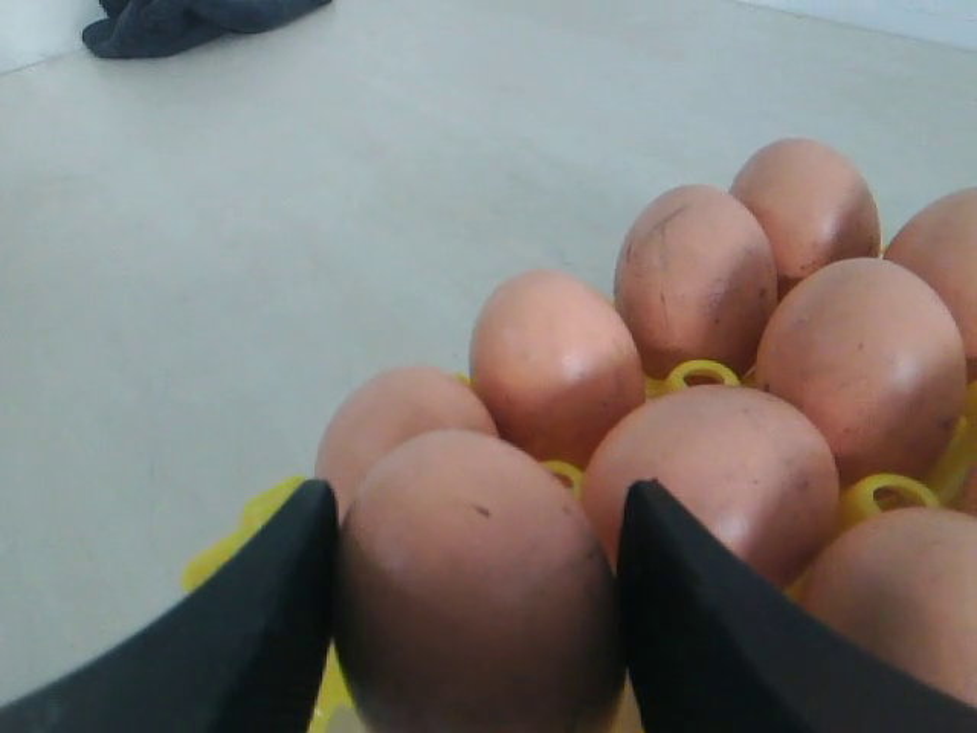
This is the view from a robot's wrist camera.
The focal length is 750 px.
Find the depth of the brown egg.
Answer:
Close to 3.7 inches.
